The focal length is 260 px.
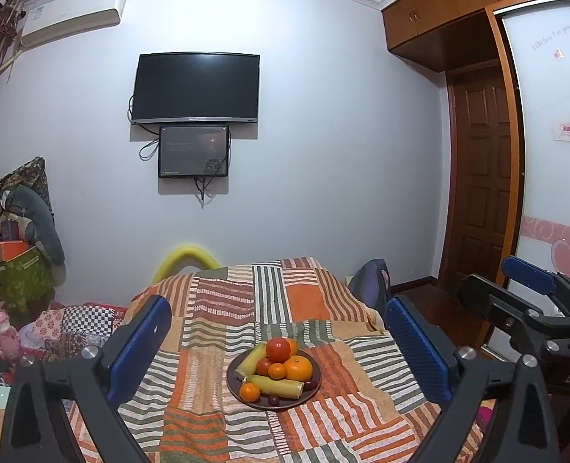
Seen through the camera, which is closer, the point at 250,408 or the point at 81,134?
the point at 250,408

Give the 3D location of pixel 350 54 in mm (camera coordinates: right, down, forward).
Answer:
(480, -1271, 1525)

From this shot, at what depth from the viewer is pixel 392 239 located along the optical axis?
196.6 centimetres

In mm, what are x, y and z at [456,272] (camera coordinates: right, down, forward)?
(1539, 382, 1946)

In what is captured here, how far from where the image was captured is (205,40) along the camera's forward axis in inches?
48.30

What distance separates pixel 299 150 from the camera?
1569 mm

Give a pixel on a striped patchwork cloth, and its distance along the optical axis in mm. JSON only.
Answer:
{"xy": [237, 436], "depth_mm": 326}

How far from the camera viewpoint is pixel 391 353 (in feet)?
1.794

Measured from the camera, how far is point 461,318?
164.4cm

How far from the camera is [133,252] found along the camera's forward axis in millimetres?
1373

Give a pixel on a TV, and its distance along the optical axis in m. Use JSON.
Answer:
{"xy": [195, 88], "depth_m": 1.225}

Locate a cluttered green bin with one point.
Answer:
[15, 276]

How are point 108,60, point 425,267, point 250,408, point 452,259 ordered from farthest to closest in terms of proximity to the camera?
1. point 425,267
2. point 452,259
3. point 108,60
4. point 250,408

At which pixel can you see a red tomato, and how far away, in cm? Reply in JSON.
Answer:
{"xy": [278, 350], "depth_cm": 46.7}

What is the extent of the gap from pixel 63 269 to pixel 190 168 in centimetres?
110.7

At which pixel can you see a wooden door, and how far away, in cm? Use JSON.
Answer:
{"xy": [482, 170], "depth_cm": 161.4}

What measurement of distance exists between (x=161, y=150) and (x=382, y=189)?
1514 millimetres

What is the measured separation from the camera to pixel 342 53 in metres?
1.507

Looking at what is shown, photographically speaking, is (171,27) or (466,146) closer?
(171,27)

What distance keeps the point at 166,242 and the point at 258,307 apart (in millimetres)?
949

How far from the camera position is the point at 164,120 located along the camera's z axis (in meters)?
1.211

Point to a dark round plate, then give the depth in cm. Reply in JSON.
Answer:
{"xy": [314, 390], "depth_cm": 43.4}

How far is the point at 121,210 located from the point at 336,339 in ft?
4.399
